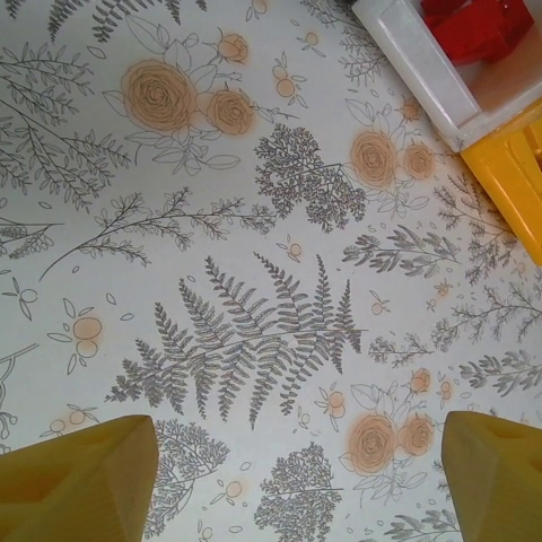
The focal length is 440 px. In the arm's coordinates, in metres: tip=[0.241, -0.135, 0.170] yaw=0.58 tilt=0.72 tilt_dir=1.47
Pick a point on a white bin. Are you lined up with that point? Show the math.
White bin: at (410, 51)
Where the gripper would land if it went straight down: (152, 361)
Offset right in the image ≈ 0.148 m
Offset up in the image ≈ 0.190 m
Image right, in the arm's axes = (cos(yaw), sin(yaw)) = (cos(0.58), sin(0.58)) = (0.836, 0.548)
Image up, in the arm's axes = (-sin(yaw), cos(yaw)) = (-0.548, 0.836)
Move = offset right × image right + offset up × image up = 0.148 × (0.836, 0.548) + 0.190 × (-0.548, 0.836) = (0.020, 0.240) m
Goal = tip + move = (0.241, -0.135) + (0.020, 0.240) = (0.261, 0.105) m
Length of the move = √(0.020² + 0.240²) = 0.241 m
Lined up (within 0.02 m)? 0.241 ≥ 0.02, so no
